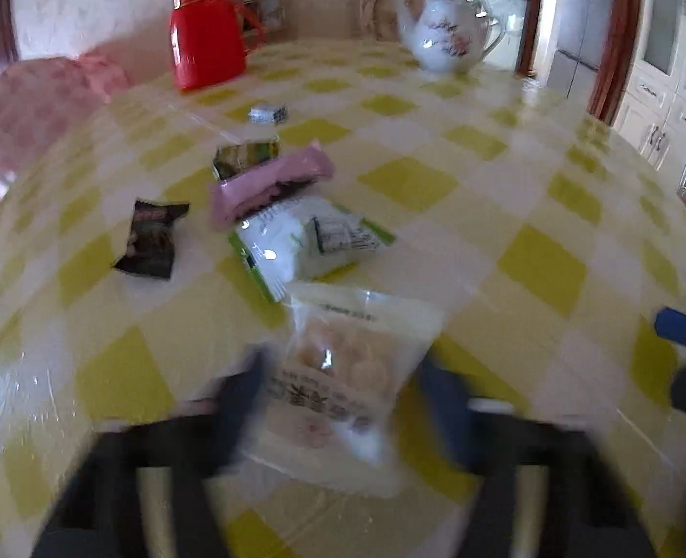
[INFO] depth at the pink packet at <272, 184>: 17 cm.
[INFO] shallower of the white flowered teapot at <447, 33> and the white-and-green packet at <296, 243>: The white-and-green packet.
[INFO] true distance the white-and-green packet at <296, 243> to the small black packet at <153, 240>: 9 cm.
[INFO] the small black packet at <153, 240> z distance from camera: 15 cm.
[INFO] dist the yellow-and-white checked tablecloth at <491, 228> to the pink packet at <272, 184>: 14 cm.
